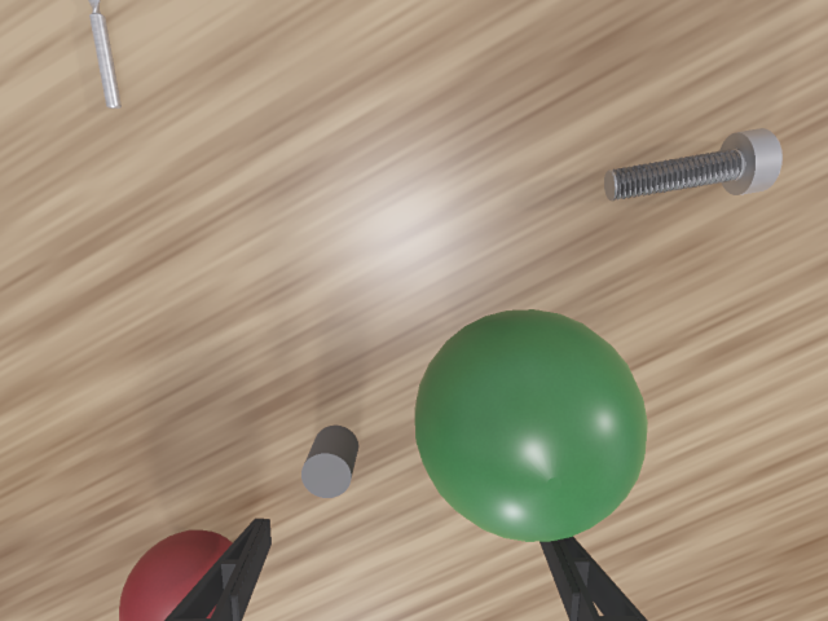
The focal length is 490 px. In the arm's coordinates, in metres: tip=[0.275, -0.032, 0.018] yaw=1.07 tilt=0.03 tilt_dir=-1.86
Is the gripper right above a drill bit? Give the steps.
Drill bit: pixel (104, 56)
Where the gripper would land: (407, 495)
Offset right in the image ~ -0.094 m
Offset up in the image ~ 0.156 m
Image right, in the arm's axes = (cos(yaw), sin(yaw)) = (cos(1.07), sin(1.07)) = (0.480, 0.877)
Image up, in the arm's axes = (-sin(yaw), cos(yaw)) = (-0.877, 0.480)
Move = offset right * image right + offset up * image up = -0.094 * (0.480, 0.877) + 0.156 * (-0.877, 0.480) = (-0.182, -0.008) m
Goal = tip + move = (0.275, -0.032) + (-0.182, -0.008) = (0.093, -0.040) m
Length of the move = sqrt((-0.182)**2 + (-0.008)**2) = 0.182 m
Lined up (within 0.02 m)? 0.182 >= 0.02, so no
